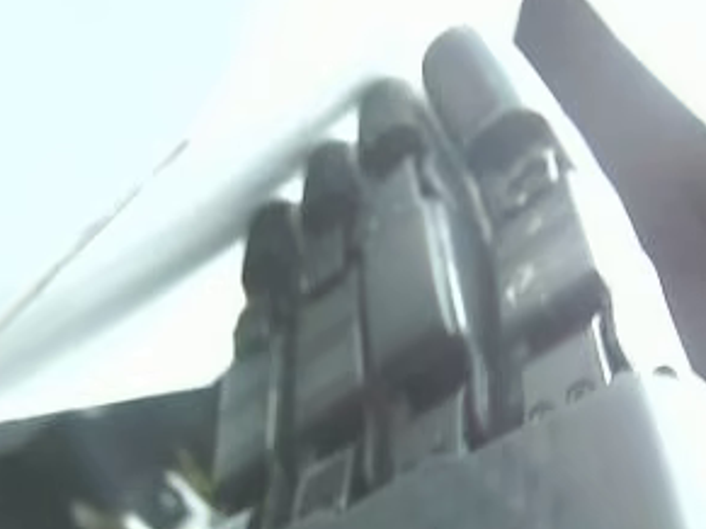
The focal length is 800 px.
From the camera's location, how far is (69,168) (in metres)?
0.12

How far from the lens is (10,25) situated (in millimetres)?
116

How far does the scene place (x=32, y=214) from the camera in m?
0.12

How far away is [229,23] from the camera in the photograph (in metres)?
0.11
